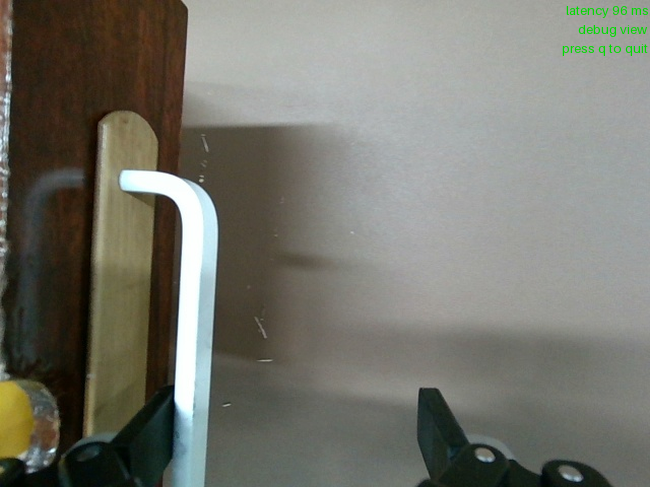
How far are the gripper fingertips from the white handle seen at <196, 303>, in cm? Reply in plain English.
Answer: Distance from the fingertips to the white handle seen at <196, 303>: 6.4 centimetres.
